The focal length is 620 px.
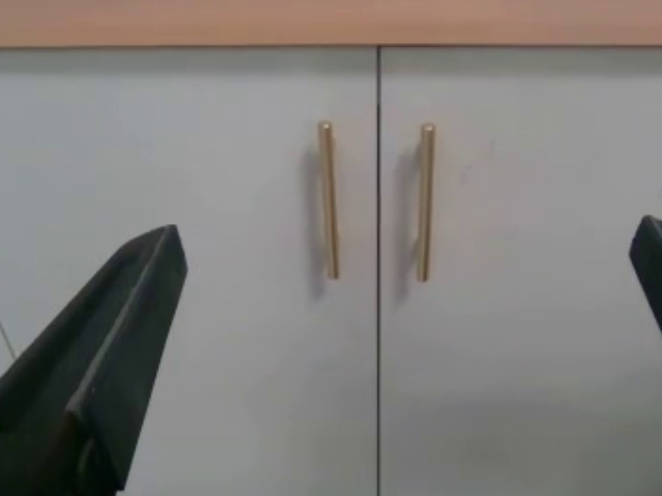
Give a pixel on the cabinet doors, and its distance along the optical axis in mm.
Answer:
[378, 206], 544 mm

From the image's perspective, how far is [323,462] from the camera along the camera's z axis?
29.29 inches

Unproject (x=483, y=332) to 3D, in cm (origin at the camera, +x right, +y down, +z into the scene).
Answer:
(15.7, 8.8, 61.1)

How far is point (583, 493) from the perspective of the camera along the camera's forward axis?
0.740m

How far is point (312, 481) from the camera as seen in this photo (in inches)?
30.09

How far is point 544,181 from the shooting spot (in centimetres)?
51.6

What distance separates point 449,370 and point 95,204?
39.0 cm

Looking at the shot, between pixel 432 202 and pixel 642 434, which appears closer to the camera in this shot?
pixel 432 202

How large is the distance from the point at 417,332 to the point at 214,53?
1.076ft

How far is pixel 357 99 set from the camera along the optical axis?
0.492 meters

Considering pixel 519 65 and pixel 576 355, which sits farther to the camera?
pixel 576 355

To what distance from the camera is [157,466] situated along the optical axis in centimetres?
76.8

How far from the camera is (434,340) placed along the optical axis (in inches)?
24.45

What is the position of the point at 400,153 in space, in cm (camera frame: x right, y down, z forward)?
(6.0, -7.9, 51.5)

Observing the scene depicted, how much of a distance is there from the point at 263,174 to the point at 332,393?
10.74 inches

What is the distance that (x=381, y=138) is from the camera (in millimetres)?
508

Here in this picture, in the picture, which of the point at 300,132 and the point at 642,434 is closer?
the point at 300,132

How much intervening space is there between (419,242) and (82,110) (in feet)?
0.993
